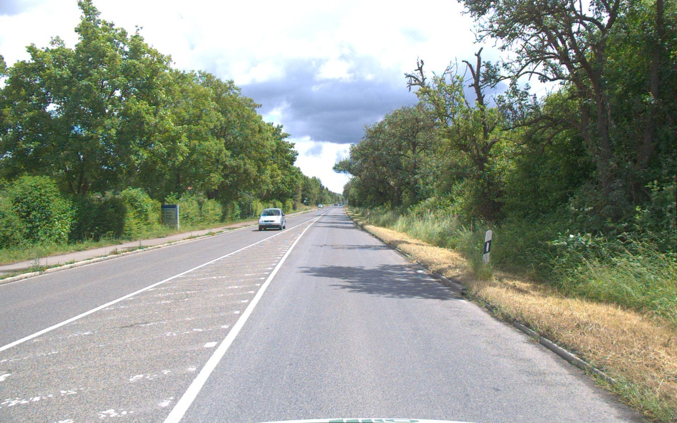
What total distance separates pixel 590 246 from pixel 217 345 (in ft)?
27.8

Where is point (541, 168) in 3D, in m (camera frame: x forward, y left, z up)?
(17.67, -6.11, 1.18)

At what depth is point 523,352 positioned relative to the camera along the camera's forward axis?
20.3ft

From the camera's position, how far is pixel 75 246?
71.3ft

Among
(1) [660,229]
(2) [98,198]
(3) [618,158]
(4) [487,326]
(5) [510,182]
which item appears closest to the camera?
(4) [487,326]

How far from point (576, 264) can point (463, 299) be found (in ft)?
8.56

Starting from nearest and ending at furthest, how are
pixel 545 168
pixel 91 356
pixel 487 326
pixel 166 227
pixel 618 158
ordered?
pixel 91 356 < pixel 487 326 < pixel 618 158 < pixel 545 168 < pixel 166 227

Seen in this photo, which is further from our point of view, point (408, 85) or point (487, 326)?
point (408, 85)

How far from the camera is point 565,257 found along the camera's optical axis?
491 inches

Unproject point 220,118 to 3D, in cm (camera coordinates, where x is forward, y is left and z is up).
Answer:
(4548, 989, 678)

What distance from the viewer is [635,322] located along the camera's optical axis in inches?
290

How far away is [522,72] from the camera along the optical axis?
1387cm

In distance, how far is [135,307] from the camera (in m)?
8.74

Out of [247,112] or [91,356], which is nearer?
[91,356]

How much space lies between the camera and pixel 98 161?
79.7 ft

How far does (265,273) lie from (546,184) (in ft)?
27.5

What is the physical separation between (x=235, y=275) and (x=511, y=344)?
7.68 m

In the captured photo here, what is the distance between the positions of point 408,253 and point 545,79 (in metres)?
7.22

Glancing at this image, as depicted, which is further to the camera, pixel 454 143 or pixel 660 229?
pixel 454 143

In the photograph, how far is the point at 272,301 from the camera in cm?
939

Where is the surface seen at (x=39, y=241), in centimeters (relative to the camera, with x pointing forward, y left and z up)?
(2150, 1151, -122)

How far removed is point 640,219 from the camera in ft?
35.9

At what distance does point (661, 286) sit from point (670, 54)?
6.24 m
